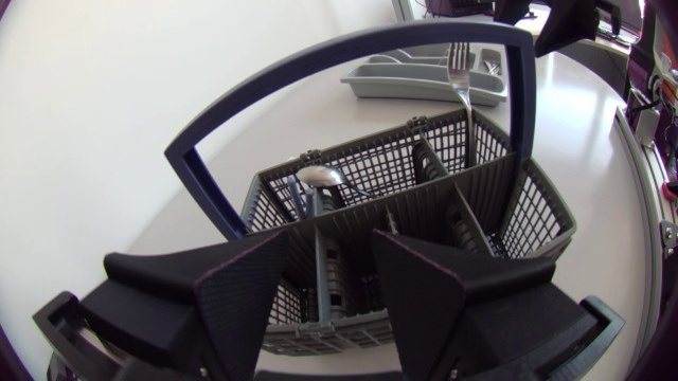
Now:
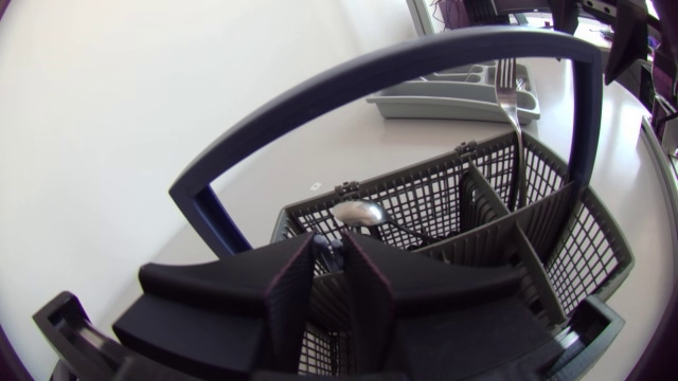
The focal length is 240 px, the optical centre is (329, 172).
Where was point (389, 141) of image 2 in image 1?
[360, 118]
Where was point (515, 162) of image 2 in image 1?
[466, 136]
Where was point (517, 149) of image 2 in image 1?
[467, 125]
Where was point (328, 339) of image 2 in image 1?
[299, 294]
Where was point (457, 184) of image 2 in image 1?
[410, 154]
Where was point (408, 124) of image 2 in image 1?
[379, 103]
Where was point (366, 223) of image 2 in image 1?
[326, 185]
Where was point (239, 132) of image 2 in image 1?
[218, 104]
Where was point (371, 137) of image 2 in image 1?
[344, 114]
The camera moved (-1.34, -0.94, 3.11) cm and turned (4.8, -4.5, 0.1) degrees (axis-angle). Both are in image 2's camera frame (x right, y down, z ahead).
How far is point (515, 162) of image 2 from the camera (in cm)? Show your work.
Match in image 1: (466, 136)
Lens distortion: too large to triangulate
Estimated depth ≈ 16.0 cm
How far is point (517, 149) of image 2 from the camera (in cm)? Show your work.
Match in image 1: (467, 125)
Lens distortion: too large to triangulate
Estimated depth ≈ 15.4 cm
